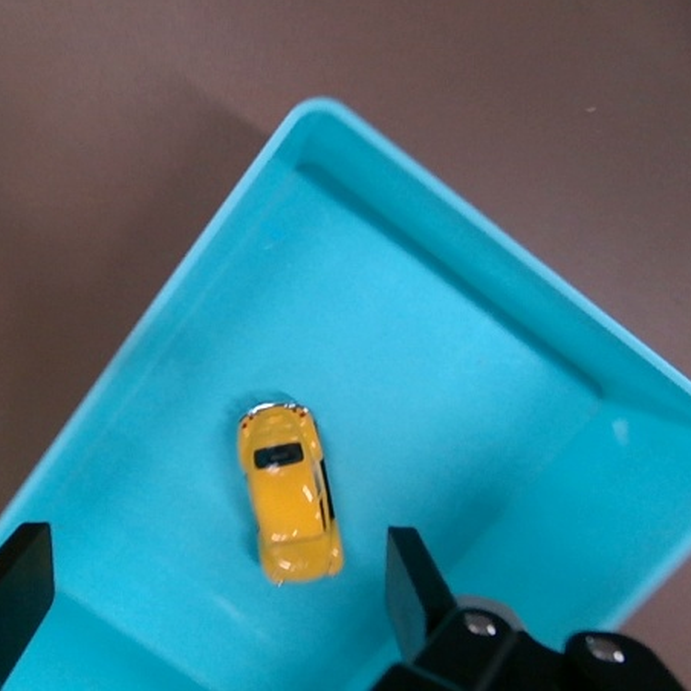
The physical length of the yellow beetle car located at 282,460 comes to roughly 9.8 centimeters.
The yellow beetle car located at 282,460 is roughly 4.1 centimeters across.
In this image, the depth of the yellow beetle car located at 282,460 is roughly 30.5 centimeters.
